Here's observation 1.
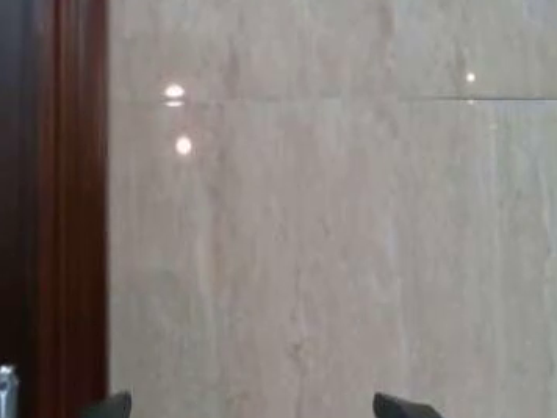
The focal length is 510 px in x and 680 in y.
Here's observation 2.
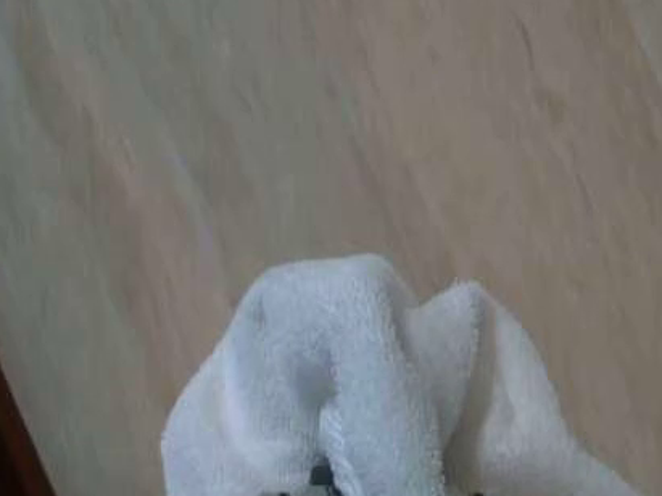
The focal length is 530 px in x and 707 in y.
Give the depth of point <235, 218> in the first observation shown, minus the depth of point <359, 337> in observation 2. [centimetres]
19.2 centimetres
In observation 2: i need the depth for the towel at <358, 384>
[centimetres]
roughly 16.6 centimetres
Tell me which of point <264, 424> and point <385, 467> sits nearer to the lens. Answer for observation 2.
point <385, 467>
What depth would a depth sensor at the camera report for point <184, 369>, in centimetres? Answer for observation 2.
roughly 25.8 centimetres
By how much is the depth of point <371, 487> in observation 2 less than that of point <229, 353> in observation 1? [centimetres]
19.0 centimetres
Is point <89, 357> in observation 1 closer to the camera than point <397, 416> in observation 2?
no
